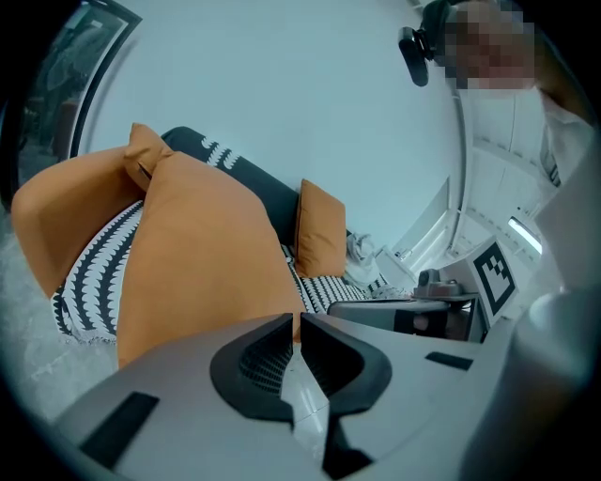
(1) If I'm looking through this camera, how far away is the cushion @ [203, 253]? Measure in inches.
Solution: 7.0
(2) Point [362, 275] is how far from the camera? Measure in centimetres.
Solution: 98.8
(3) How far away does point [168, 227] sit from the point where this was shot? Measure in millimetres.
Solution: 166
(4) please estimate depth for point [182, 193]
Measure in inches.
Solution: 8.4
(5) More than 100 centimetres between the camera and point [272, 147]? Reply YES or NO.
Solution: NO.
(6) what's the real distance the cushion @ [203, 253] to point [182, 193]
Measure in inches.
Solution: 5.5
